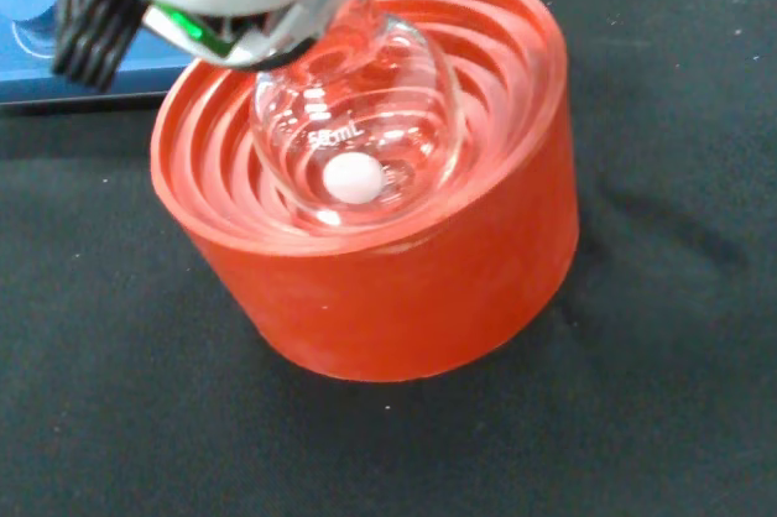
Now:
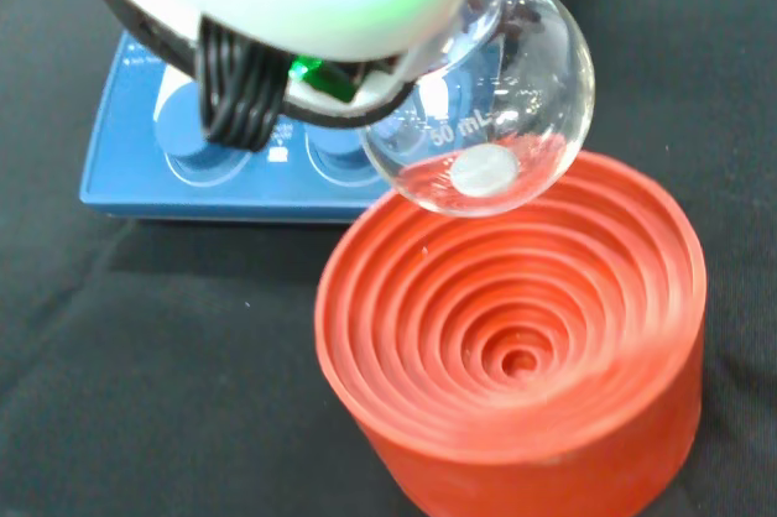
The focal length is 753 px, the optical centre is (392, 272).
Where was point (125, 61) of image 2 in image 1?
out of view
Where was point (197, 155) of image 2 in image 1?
[42, 16]
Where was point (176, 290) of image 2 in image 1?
[29, 175]
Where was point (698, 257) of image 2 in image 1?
[558, 45]
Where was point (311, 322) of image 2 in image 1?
hidden
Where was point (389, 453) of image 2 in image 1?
[233, 276]
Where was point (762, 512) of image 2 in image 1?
[640, 324]
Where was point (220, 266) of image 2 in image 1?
[79, 148]
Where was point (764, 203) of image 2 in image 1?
[644, 43]
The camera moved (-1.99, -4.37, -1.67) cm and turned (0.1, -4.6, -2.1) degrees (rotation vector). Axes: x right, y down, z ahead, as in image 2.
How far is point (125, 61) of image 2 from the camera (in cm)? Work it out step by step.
Same point in image 1: out of view, so can't triangulate
Depth by eye ≈ 31.2 cm
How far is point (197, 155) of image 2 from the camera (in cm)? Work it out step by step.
Same point in image 1: (42, 16)
Lens distortion: small
Corrected for the turn = (42, 16) rotated by (-0.1, 4.6, 2.1) degrees = (122, 15)
Parallax in y = 15 - 155 = -140 px
Pixels from centre = 15 - 272 = -257 px
Depth = (focal length × move down - pixels from centre × move ahead) / parallax = (753 × (-4.37) - (-257) × (-1.67)) / (-140) = (-3290.61 - 429.19) / (-140) = -3719.8 / (-140) = 26.6 cm
